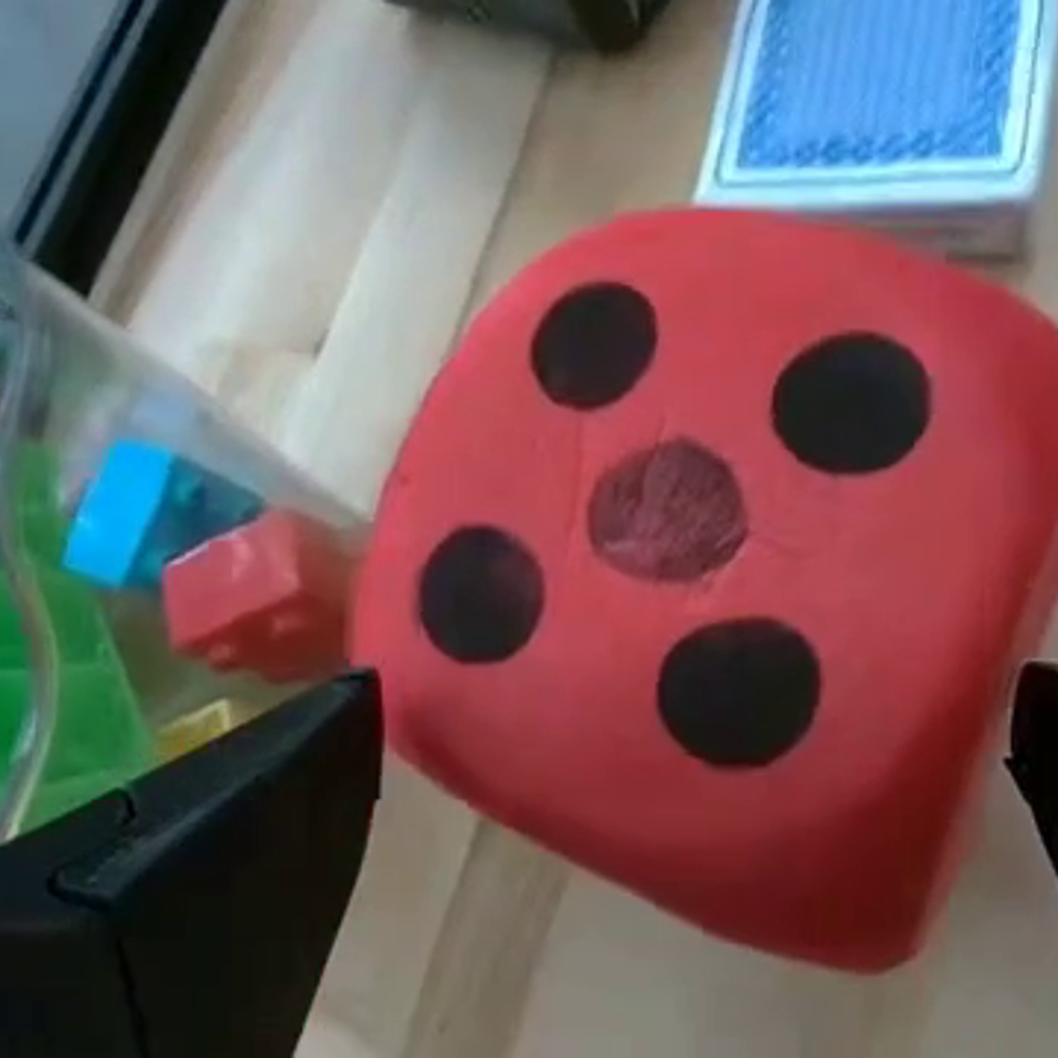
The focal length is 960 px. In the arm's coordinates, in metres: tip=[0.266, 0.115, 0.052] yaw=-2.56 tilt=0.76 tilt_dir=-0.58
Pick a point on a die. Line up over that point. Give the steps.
Die: pixel (695, 559)
Going straight down, the gripper lands at: (705, 704)
Error right in the picture ≈ 0.002 m
Error up in the picture ≈ 0.013 m
Picture right, in the arm's axes = (cos(yaw), sin(yaw)) = (cos(-2.56), sin(-2.56)) = (-0.836, -0.549)
Picture up, in the arm's axes = (-sin(yaw), cos(yaw)) = (0.549, -0.836)
Move = error right × picture right + error up × picture up = 0.002 × (-0.836, -0.549) + 0.013 × (0.549, -0.836) = (0.005, -0.012) m
New position = tip + move = (0.266, 0.115) + (0.005, -0.012) = (0.271, 0.103) m
Length of the move = √(0.005² + (-0.012)²) = 0.013 m
Lined up already (within 0.02 m)? 0.013 < 0.02, so yes
